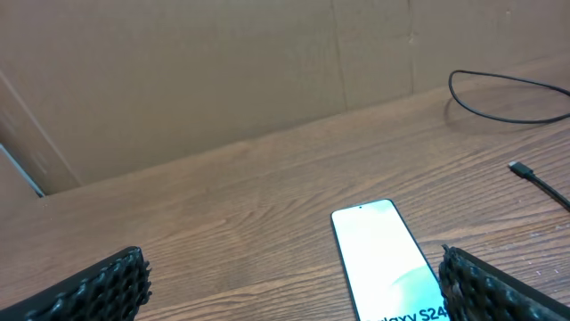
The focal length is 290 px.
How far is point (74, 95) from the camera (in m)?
0.59
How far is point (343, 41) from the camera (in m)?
0.56
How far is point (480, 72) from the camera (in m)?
0.61
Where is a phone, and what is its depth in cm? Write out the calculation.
Pixel: (390, 276)
Edges: (346, 277), (424, 257)
Size in the image = sqrt((424 - 346)^2 + (277 - 257)^2) = 81 px
True size: about 7.4 cm
Depth = focal length * true size / size in the image = 290 * 7.4 / 81 = 26.5 cm
